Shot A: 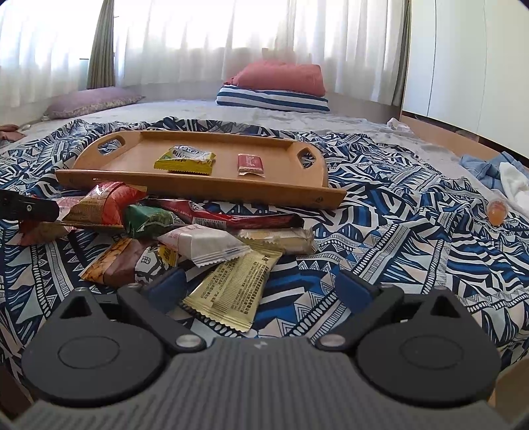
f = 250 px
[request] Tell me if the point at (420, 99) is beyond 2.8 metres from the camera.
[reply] No.
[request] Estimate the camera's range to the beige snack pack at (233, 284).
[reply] 0.143 metres.
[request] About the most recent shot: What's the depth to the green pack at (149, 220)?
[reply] 0.173 metres.
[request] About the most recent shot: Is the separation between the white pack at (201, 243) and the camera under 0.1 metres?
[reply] No.
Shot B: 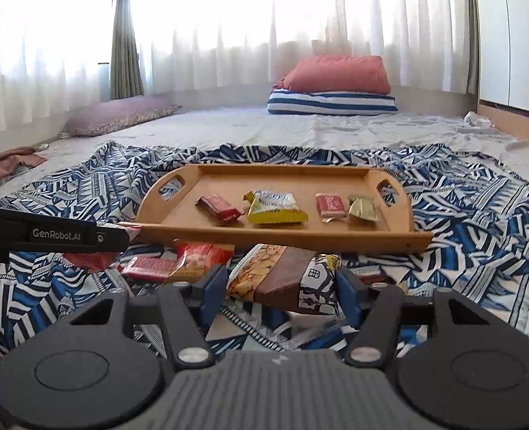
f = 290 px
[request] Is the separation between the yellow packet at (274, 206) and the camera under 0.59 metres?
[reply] Yes.
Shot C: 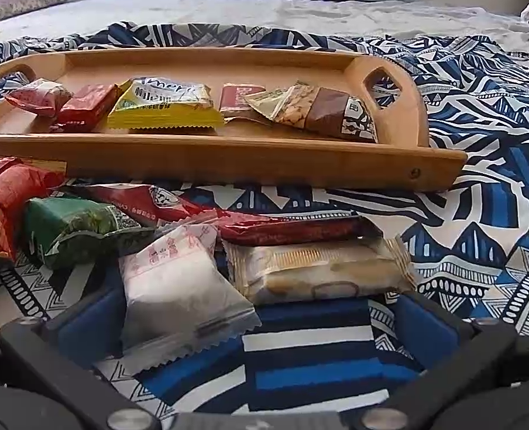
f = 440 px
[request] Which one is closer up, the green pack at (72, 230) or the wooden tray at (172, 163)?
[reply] The green pack.
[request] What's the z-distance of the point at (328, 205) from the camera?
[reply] 0.225 metres.
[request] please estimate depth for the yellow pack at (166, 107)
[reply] 0.274 metres.
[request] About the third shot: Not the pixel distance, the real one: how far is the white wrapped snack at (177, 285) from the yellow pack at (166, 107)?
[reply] 0.168 metres.
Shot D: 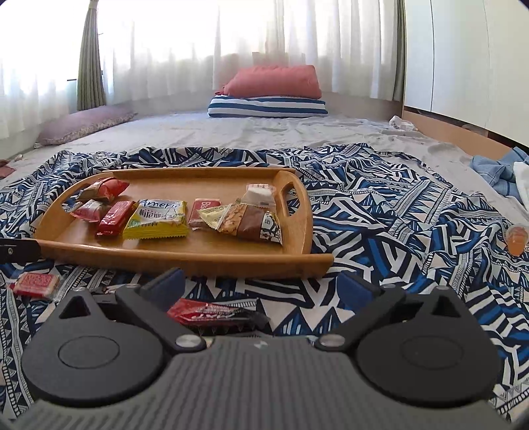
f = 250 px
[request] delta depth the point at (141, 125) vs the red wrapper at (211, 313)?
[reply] 0.963 metres.
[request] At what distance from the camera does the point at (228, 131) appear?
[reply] 0.856 metres.
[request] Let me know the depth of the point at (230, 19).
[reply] 1.275 metres.
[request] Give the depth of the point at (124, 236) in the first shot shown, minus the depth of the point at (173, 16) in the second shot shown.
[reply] -1.369 metres.
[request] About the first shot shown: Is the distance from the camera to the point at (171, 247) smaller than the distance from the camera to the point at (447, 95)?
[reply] Yes.
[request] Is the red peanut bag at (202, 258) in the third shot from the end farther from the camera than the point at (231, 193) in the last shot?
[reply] No.
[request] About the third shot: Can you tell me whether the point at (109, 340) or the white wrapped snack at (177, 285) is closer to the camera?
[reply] The point at (109, 340).
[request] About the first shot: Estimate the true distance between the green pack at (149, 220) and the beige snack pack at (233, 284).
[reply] 0.083 metres.
